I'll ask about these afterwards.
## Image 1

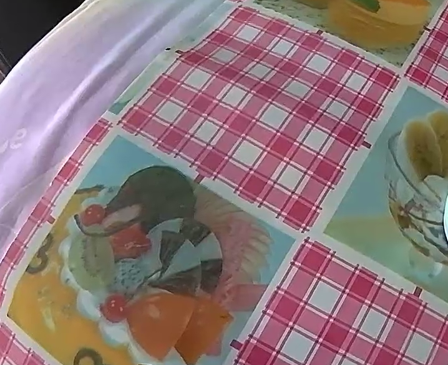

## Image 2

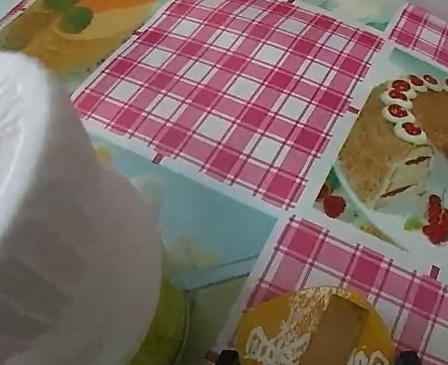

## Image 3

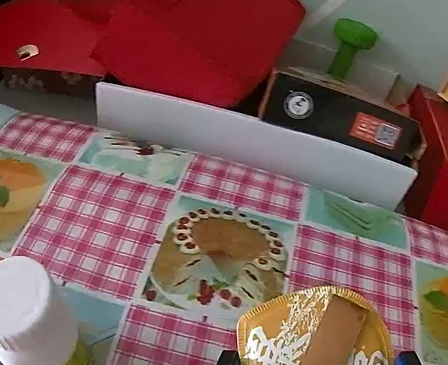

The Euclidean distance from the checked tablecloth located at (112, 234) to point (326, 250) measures 19.8 cm.
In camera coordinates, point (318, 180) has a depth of 44.1 cm.
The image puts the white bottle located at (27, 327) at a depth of 16.3 cm.
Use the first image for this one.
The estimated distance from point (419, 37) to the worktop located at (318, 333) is 21.1 cm.
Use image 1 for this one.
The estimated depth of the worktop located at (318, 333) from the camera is 15.7 cm.
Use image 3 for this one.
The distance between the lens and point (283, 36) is 49.2 cm.
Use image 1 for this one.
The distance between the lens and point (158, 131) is 21.0 cm.
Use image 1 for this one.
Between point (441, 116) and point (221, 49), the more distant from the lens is point (221, 49).
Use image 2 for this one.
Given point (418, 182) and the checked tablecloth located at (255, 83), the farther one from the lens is the checked tablecloth located at (255, 83).
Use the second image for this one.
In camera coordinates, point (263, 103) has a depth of 17.4 cm.
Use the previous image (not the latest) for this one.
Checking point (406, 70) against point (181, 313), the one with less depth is point (181, 313).
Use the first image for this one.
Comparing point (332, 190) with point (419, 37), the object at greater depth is point (419, 37).
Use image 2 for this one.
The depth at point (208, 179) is 15.6 cm.
